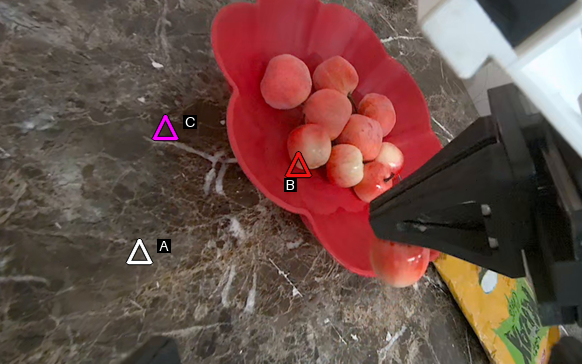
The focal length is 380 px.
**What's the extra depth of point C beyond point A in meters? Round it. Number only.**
0.04

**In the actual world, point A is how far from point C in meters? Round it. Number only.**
0.08

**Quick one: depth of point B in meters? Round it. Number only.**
0.30

